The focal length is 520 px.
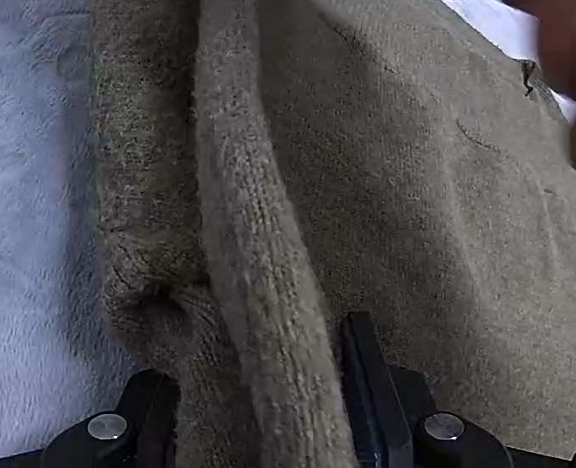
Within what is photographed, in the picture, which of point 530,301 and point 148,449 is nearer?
point 148,449

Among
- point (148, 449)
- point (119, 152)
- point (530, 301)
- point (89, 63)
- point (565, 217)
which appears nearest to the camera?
point (148, 449)

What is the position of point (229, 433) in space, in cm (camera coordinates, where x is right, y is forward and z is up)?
(-0.9, 8.1, -3.3)

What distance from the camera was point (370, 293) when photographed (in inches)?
5.60

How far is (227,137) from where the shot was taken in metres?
0.101

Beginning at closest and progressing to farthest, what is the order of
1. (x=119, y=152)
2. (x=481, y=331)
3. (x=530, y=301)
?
(x=119, y=152) < (x=481, y=331) < (x=530, y=301)

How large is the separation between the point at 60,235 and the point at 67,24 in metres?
0.057

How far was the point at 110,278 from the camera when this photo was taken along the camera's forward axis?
0.090 m

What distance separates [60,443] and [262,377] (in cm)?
3.5

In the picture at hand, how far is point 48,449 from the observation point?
2.80 inches

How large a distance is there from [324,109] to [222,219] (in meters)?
0.080

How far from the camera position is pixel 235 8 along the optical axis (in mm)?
118

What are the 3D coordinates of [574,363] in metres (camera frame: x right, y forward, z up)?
(0.124, 0.198, -0.058)

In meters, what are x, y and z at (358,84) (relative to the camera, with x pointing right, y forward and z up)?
(0.025, 0.179, 0.053)

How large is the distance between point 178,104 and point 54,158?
3.1 centimetres

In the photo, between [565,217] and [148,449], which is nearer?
[148,449]

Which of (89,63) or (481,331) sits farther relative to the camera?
(481,331)

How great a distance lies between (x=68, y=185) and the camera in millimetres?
107

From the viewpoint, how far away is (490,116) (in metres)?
0.253

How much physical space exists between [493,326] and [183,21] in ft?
0.461

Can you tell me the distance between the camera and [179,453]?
79 millimetres

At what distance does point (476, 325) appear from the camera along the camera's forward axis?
0.166m

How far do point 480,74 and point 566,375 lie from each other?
0.543 feet
